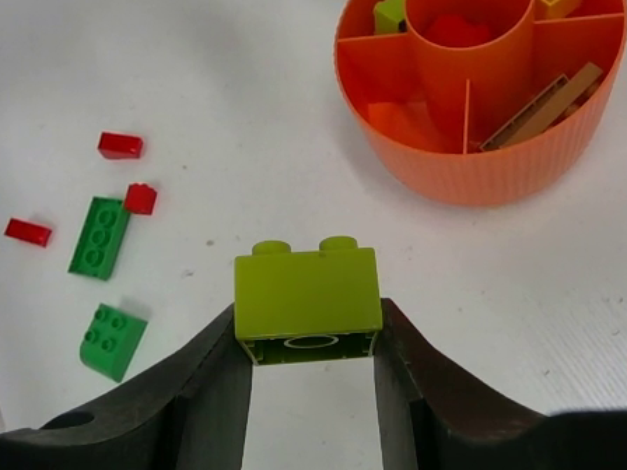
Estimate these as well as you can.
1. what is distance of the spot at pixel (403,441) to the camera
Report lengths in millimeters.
84 mm.
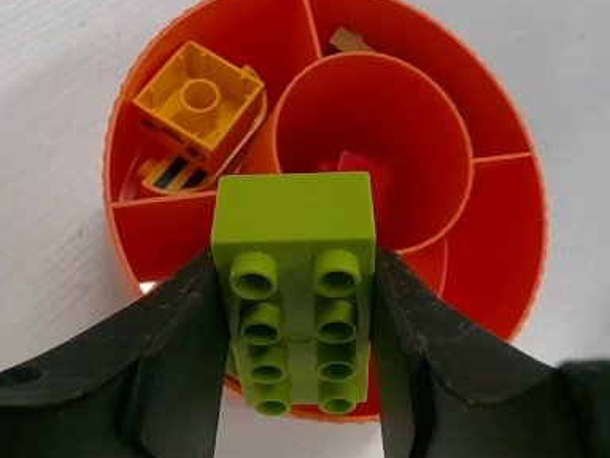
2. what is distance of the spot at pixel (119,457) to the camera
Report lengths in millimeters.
70 mm.
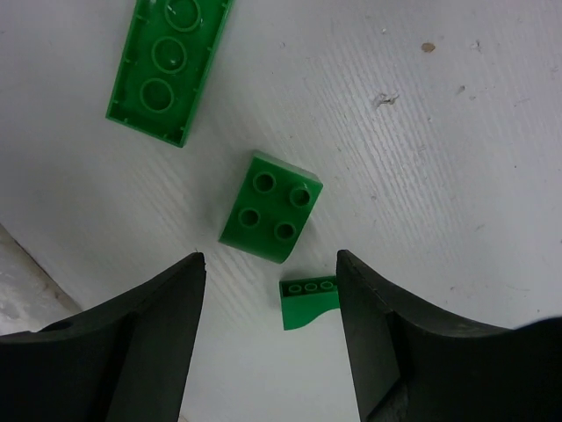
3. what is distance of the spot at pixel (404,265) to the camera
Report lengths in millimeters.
183 mm.
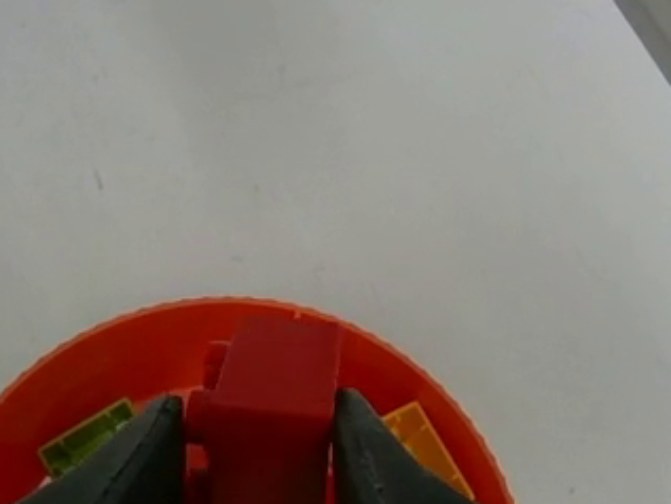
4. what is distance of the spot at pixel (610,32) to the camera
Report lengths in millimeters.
428 mm.
